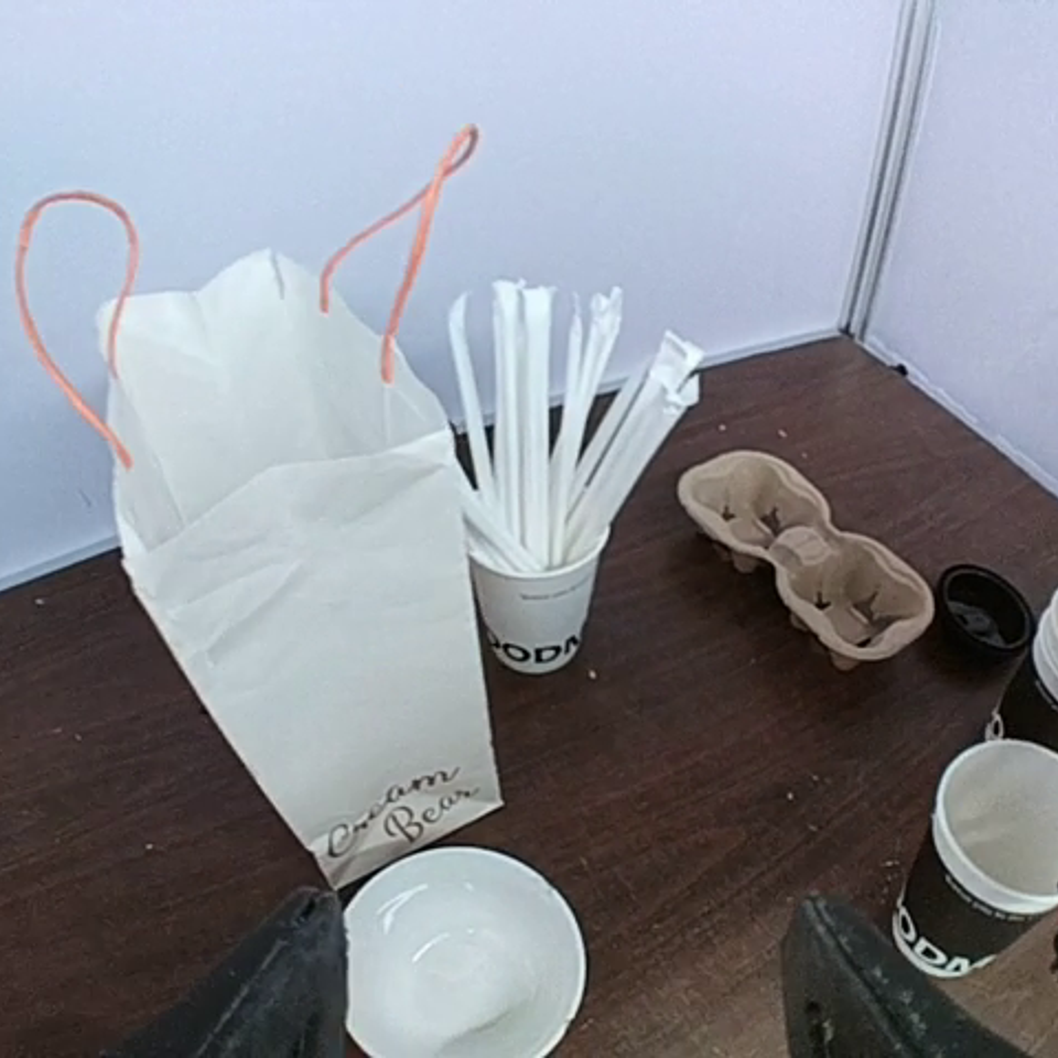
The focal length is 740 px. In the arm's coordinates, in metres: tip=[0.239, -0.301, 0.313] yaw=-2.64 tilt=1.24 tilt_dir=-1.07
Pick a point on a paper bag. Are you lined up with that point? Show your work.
Paper bag: at (309, 638)
Where the gripper would land if lowered vertically: below the picture
Error right in the picture ≈ -0.092 m
Error up in the picture ≈ 0.132 m
Picture right, in the arm's axes = (cos(yaw), sin(yaw)) = (cos(-2.64), sin(-2.64)) = (-0.877, -0.481)
Picture up, in the arm's axes = (-sin(yaw), cos(yaw)) = (0.481, -0.877)
Move = error right × picture right + error up × picture up = -0.092 × (-0.877, -0.481) + 0.132 × (0.481, -0.877) = (0.144, -0.072) m
Goal = tip + move = (0.239, -0.301) + (0.144, -0.072) = (0.383, -0.373) m
Distance to move = √(0.144² + (-0.072)²) = 0.161 m
Lined up (within 0.02 m)? 0.161 ≥ 0.02, so no
